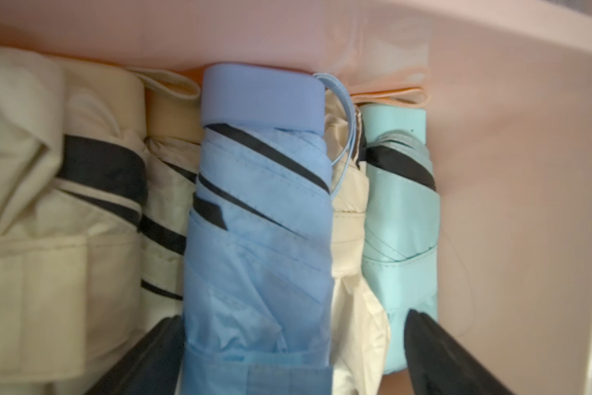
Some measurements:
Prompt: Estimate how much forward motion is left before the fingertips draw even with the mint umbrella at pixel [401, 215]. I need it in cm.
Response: 6.1cm

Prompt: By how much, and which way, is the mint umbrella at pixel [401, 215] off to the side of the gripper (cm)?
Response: Right: 5.9cm

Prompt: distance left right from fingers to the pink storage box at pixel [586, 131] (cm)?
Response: Right: 12.7cm

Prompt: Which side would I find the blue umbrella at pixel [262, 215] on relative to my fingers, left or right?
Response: Left

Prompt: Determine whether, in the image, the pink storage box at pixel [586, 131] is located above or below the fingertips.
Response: Above

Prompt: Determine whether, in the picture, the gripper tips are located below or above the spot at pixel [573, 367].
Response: Above

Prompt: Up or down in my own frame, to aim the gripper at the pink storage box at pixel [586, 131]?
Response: Up

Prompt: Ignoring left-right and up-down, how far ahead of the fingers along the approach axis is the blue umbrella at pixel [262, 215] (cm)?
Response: 1.0cm

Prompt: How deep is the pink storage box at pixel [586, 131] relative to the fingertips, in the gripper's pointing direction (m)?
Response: 0.050m

